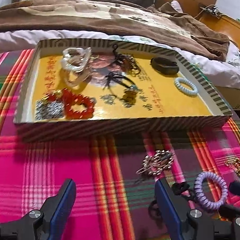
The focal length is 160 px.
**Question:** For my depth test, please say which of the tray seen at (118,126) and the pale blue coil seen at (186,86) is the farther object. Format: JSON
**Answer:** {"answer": "pale blue coil"}

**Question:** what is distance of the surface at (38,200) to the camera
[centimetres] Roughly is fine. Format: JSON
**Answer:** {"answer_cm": 12}

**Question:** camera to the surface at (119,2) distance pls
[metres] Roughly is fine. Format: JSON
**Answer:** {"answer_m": 1.51}

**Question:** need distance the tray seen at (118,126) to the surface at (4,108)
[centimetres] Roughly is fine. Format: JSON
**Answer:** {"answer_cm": 16}

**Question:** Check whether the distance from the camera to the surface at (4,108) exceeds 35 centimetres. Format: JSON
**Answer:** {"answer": false}

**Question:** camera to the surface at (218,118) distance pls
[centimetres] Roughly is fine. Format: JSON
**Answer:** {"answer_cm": 23}

